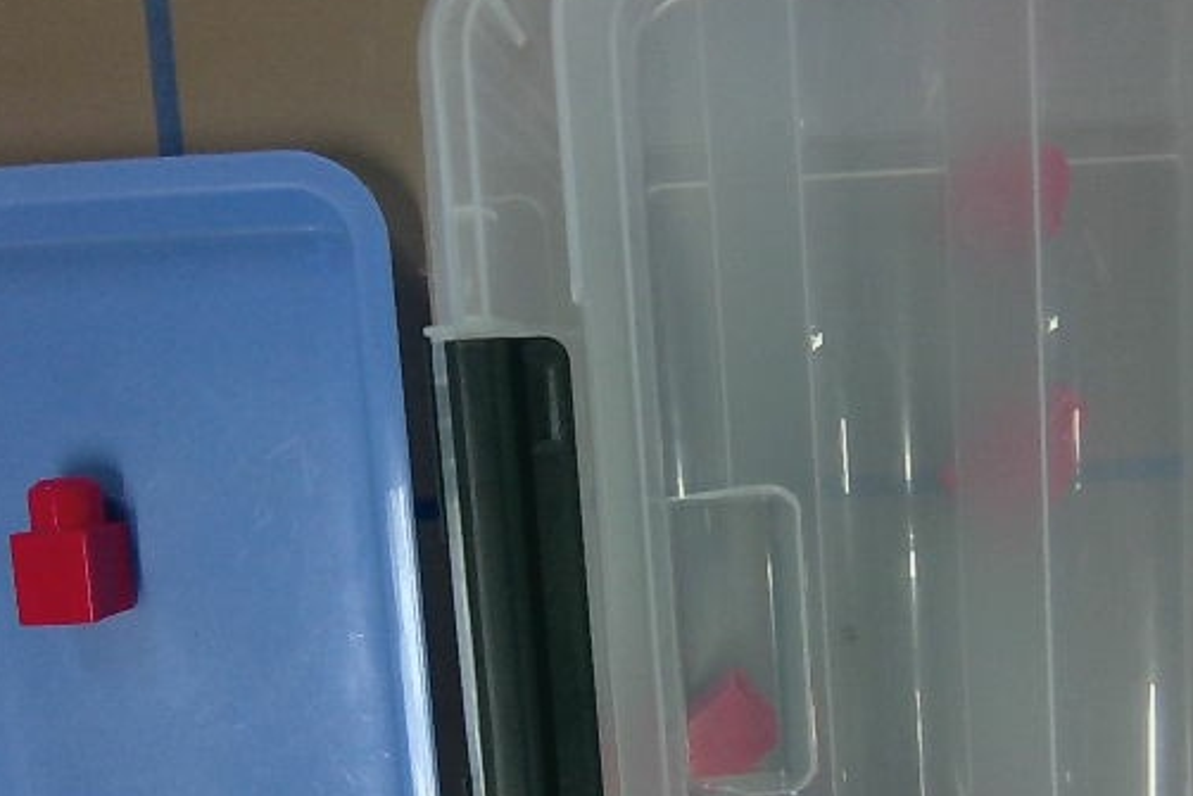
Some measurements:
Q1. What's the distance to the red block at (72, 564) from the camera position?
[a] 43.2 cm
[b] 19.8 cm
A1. a

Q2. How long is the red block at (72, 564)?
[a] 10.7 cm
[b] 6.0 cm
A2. b

